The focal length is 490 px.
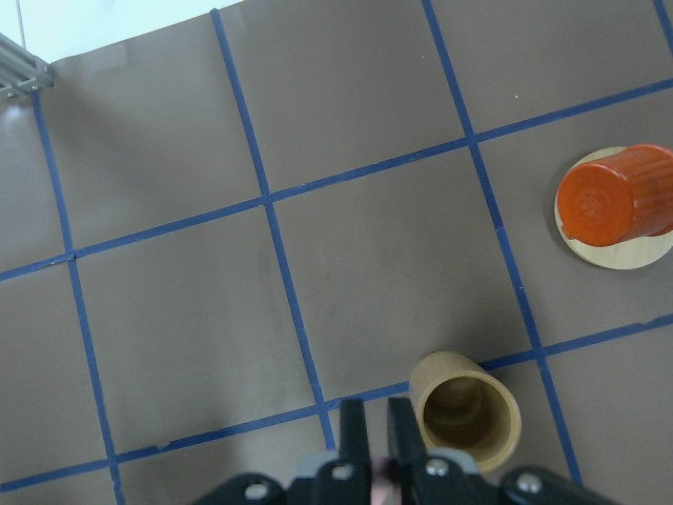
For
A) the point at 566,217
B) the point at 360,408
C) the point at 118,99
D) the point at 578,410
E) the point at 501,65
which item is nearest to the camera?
the point at 360,408

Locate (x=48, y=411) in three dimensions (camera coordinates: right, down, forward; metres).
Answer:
(-0.334, 0.183, 0.561)

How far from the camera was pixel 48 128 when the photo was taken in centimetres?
58.8

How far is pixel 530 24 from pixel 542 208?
8.11 inches

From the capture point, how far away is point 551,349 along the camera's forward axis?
20.12 inches

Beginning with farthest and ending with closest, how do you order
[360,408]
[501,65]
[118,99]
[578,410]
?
[118,99]
[501,65]
[578,410]
[360,408]

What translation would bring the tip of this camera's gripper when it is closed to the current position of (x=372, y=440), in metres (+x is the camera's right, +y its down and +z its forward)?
(0.025, 0.143, 0.362)

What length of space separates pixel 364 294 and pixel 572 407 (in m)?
0.244

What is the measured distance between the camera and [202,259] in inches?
21.89

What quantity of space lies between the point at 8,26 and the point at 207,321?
0.446m

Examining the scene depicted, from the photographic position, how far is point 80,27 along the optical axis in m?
0.594

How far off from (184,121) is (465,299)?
378 mm

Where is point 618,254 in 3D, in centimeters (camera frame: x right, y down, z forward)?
(28.7, 0.2, 50.1)

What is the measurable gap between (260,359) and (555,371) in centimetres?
31.4

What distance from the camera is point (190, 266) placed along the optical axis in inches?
21.92

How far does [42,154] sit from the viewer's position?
58.6cm

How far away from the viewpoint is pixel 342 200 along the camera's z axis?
545 mm

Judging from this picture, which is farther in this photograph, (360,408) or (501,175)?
(501,175)

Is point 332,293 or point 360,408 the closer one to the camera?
point 360,408

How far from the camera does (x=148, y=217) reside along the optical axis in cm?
56.7

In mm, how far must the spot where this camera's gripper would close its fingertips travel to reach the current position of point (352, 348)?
374

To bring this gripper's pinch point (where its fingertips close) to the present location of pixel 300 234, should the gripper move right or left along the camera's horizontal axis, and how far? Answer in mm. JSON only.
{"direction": "left", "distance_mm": 55}

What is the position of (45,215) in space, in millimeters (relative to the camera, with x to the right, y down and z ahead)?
(-348, -44, 580)

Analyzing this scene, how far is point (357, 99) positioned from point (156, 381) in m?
0.390

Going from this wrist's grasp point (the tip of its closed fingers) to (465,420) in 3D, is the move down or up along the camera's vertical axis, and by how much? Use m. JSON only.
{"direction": "down", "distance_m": 0.112}

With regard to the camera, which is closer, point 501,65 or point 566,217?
point 566,217

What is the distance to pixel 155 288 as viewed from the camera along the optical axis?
559 millimetres
